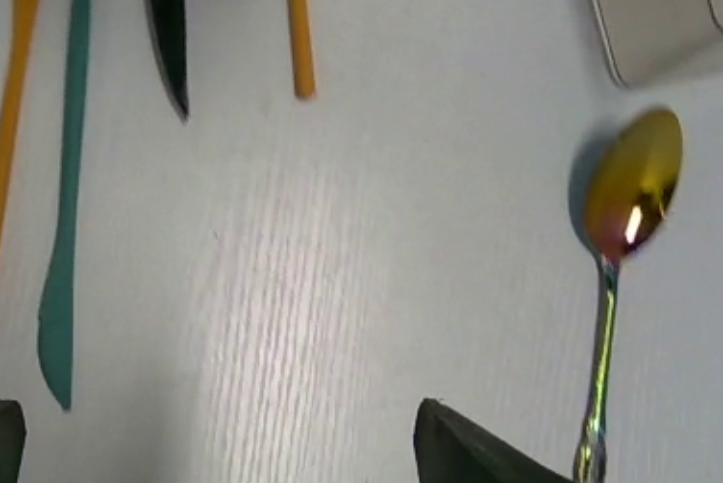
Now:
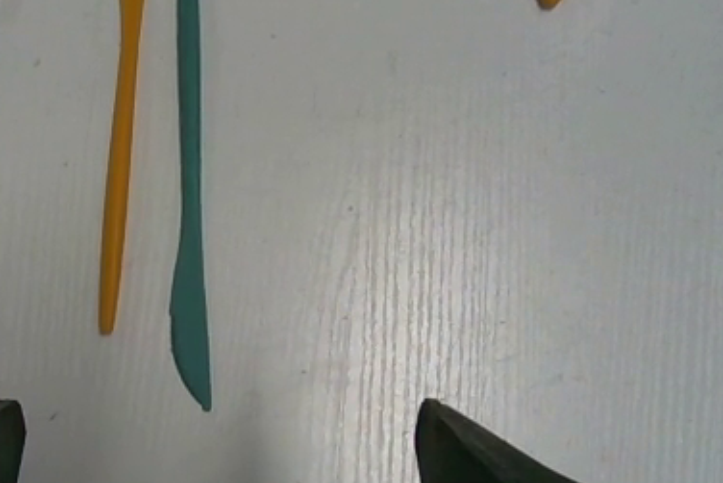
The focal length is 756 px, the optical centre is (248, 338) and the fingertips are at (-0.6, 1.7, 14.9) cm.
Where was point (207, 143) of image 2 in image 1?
[86, 158]
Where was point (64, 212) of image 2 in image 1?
out of view
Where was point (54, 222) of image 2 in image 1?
out of view
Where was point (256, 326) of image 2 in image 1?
[119, 336]
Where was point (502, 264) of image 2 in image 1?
[345, 298]
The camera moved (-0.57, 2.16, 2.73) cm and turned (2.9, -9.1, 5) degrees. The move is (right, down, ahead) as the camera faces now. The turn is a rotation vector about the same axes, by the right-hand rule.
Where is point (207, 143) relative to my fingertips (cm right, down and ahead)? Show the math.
Match in image 1: (86, 158)
Lens distortion: small
Without the rotation = (86, 158) rotated by (-2.9, 9.1, -5) degrees = (196, 211)
Shift in y = 211 - 143 = 68 px
Pixels from centre = 211 - 338 = -127 px
Depth = (focal length * move down - pixels from centre * move ahead) / shift = (756 * 2.16 - (-127) * 2.73) / 68 = (1632.96 - (-346.71)) / 68 = 1979.67 / 68 = 29.1 cm
Right of the camera = (x - centre x) * depth / focal length = (207 - 248) * 29.1 / 756 = -1.6 cm
Down from the camera = (y - centre y) * depth / focal length = (143 - 338) * 29.1 / 756 = -7.5 cm
Offset = (right, down, depth) - fingertips = (-1.6, -7.5, 29.1) - (-0.6, 1.7, 14.9) = (-1.0, -9.2, 14.2) cm
Between the fingers? no
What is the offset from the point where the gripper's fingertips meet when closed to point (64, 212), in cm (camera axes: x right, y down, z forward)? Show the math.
Match in image 1: out of view, so can't triangulate
Estimated depth: about 28.9 cm
Right of the camera = (x - centre x) * depth / focal length = (64 - 248) * 28.9 / 756 = -7.0 cm
Down from the camera = (y - centre y) * depth / focal length = (212 - 338) * 28.9 / 756 = -4.8 cm
Offset = (right, down, depth) - fingertips = (-7.0, -4.8, 28.9) - (-0.6, 1.7, 14.9) = (-6.4, -6.5, 14.0) cm
Between the fingers? no
